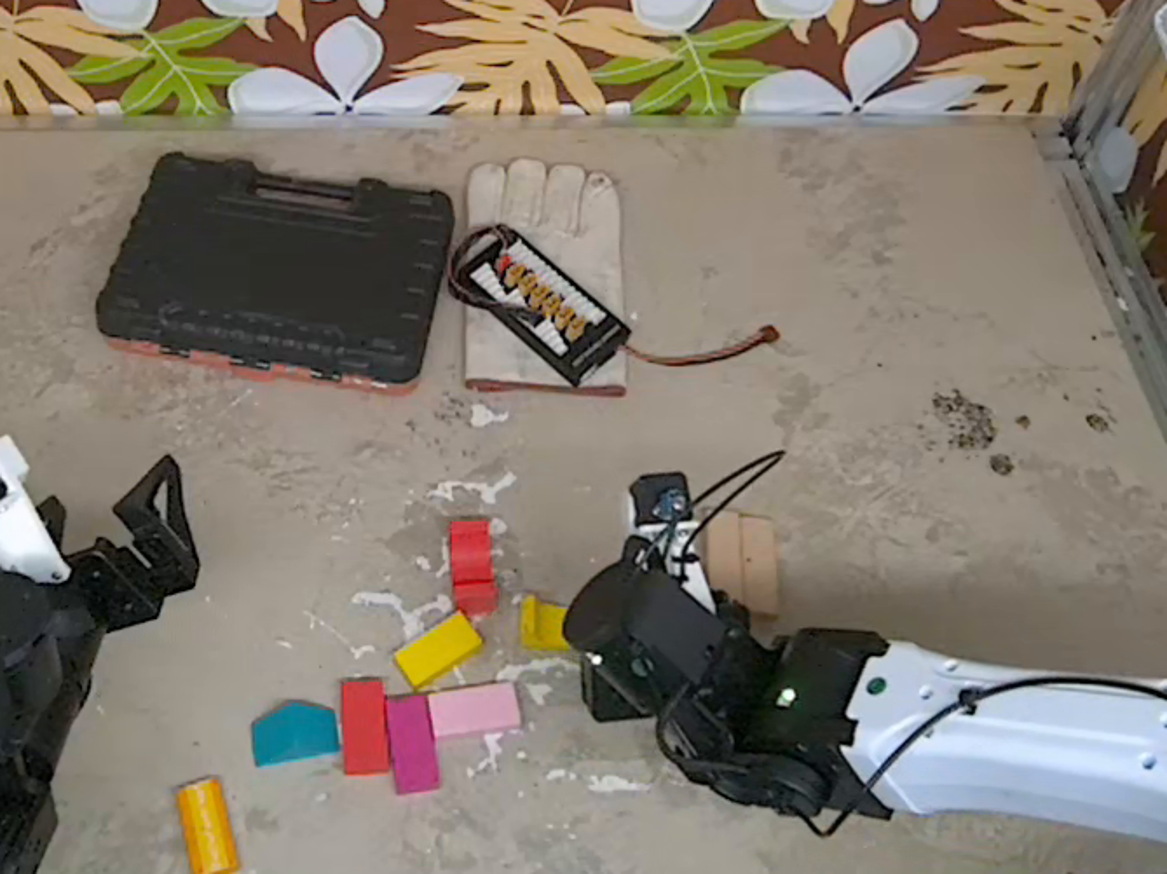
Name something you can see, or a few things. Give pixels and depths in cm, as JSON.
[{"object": "black charger board", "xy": [501, 273], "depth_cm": 106.8}, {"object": "teal quarter-round block", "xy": [292, 730], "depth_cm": 84.9}, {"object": "orange cylinder block", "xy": [210, 824], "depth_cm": 82.0}, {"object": "black tool case", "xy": [346, 279], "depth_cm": 106.2}, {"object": "red black cable", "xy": [770, 335], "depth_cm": 106.7}, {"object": "red square block", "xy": [363, 730], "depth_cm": 86.3}]
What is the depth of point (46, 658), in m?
0.656
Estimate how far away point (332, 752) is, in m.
0.859
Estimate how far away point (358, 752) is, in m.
0.862
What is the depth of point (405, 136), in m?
1.226
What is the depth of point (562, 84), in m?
1.238
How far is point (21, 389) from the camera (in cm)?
104.6
